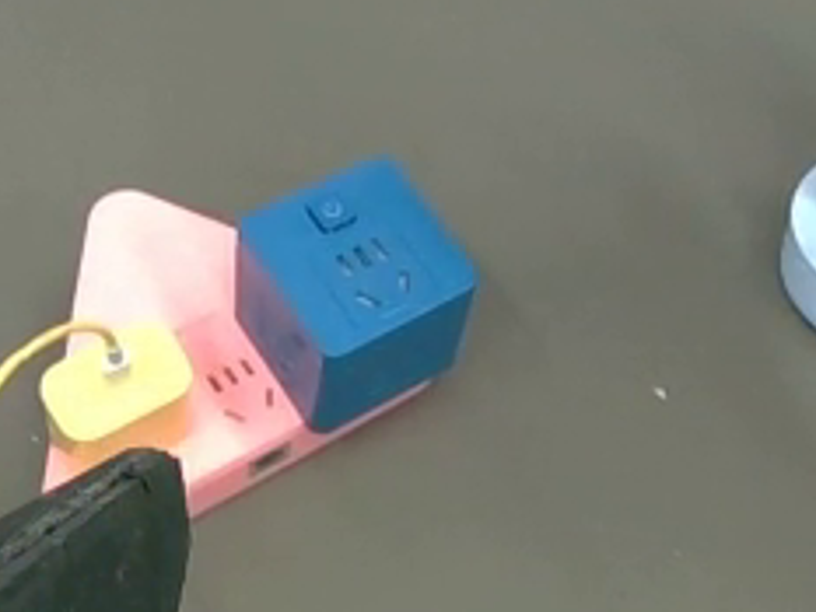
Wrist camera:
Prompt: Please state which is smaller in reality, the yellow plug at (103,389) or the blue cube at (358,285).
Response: The yellow plug

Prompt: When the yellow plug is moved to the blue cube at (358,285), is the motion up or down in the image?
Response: Up

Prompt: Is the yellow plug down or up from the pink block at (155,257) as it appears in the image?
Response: Down

